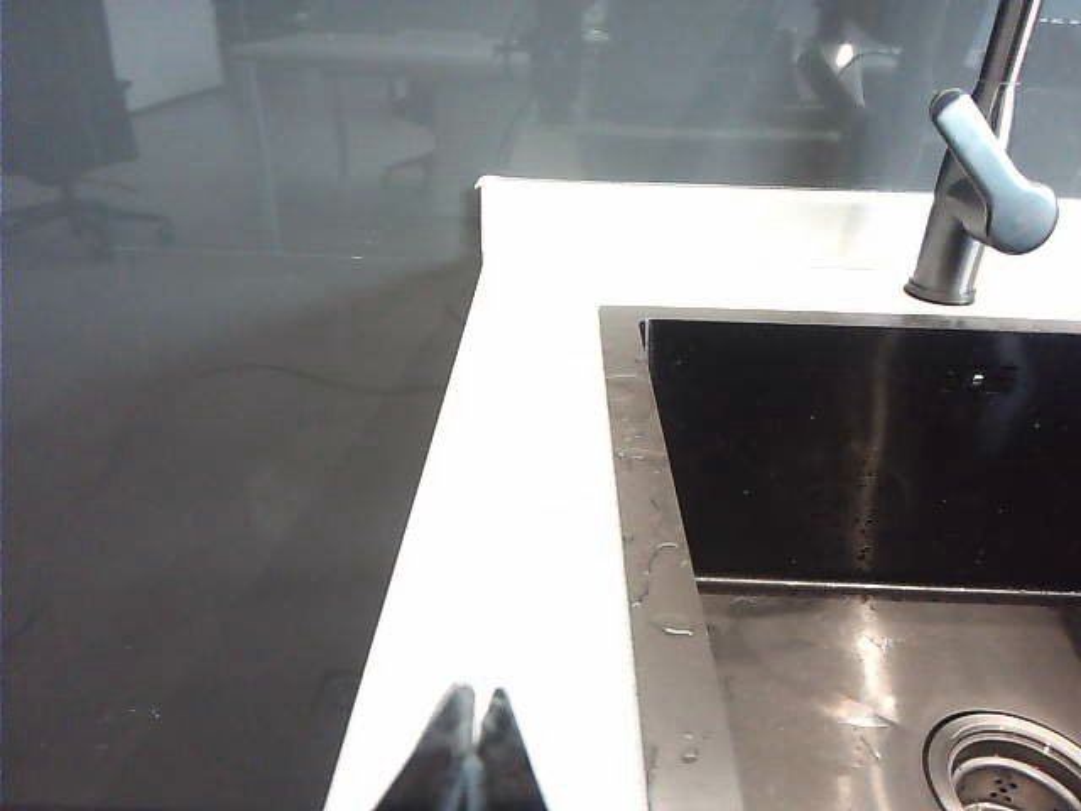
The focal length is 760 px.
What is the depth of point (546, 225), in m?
0.590
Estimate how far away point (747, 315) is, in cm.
49.4
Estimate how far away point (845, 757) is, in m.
0.449
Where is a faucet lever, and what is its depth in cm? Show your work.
Pixel: (997, 161)
Endpoints: (936, 127), (1040, 245)
Apparent span = sqrt((1040 - 936)^2 + (245 - 127)^2) = 157 px
True span: about 9.6 cm
Distance = focal length * true span / apparent span = 760 * 9.6 / 157 = 46.5 cm
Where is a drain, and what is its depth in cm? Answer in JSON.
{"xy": [1014, 769], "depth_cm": 44.8}
